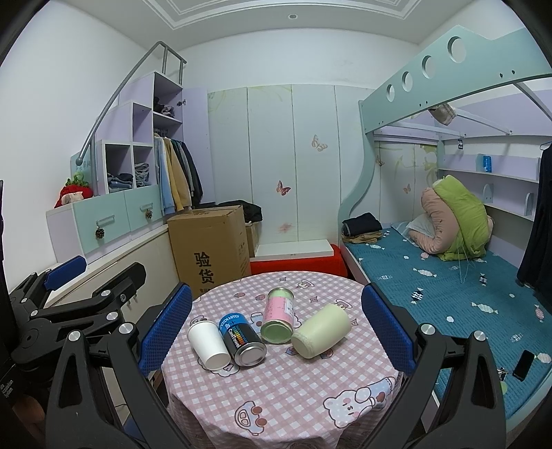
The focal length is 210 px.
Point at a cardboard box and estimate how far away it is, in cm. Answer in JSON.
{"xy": [252, 228], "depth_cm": 166.4}
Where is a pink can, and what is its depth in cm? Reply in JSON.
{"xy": [276, 329], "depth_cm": 39.3}
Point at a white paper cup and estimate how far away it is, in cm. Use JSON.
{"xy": [204, 335], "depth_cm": 35.5}
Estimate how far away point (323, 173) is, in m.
1.805
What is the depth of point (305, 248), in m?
1.761
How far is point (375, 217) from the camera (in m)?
1.858
